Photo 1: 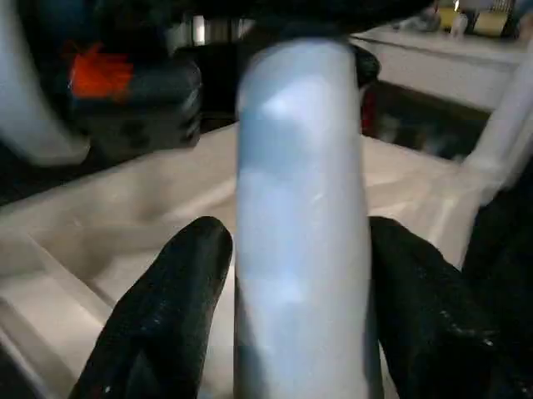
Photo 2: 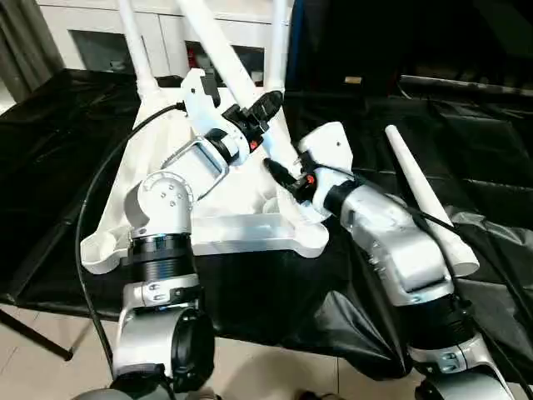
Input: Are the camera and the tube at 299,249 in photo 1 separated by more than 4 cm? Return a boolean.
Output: true
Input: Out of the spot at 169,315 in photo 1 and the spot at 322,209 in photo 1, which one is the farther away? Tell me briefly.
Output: The spot at 322,209 in photo 1 is further away.
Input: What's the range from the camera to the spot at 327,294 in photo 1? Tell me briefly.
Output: The depth is 8.0 cm.
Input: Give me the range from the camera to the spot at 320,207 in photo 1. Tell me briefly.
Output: Looks like 8.5 cm.
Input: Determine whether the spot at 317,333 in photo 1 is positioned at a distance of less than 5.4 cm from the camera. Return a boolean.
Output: false
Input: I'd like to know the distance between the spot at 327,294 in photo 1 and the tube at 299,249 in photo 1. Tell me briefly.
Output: roughly 1.3 cm
